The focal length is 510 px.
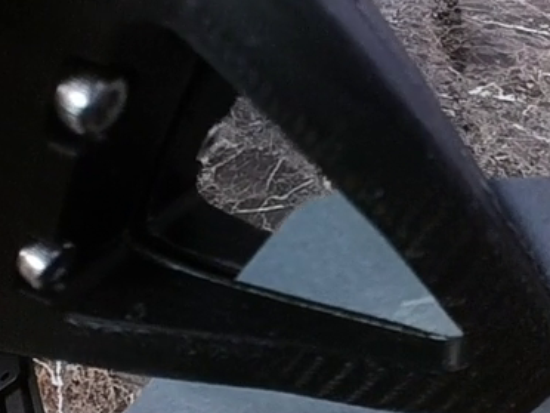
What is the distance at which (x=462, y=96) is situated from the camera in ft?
1.428

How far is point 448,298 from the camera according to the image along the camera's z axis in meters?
0.050

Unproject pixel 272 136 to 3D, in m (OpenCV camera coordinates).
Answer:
(-0.002, -0.066, 0.483)

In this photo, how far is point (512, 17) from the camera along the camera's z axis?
499mm

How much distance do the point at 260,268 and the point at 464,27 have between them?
0.532 m

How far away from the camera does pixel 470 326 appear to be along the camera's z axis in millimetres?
51

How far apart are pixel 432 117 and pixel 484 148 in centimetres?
37.5

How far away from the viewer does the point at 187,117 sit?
0.067 metres

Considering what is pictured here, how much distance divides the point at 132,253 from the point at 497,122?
40.1 cm

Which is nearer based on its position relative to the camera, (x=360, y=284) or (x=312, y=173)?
(x=360, y=284)

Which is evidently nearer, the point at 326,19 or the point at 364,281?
the point at 326,19

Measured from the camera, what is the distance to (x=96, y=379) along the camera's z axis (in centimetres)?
36.0

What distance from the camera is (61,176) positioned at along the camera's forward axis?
0.046 meters

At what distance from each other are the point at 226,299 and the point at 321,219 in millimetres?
16

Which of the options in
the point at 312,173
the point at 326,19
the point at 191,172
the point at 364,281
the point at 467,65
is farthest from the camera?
the point at 467,65

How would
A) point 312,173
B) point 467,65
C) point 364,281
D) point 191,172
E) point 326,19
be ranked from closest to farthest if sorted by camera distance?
point 326,19, point 364,281, point 191,172, point 312,173, point 467,65

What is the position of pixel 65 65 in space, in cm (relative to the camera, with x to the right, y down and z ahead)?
(-1.8, -1.2, 4.0)

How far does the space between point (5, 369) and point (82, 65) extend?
0.436 meters

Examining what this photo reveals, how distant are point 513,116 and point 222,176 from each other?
0.879 feet

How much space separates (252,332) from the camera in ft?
0.193

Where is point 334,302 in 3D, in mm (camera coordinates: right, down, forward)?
(8, 12, 63)

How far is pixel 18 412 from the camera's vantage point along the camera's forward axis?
36.2cm
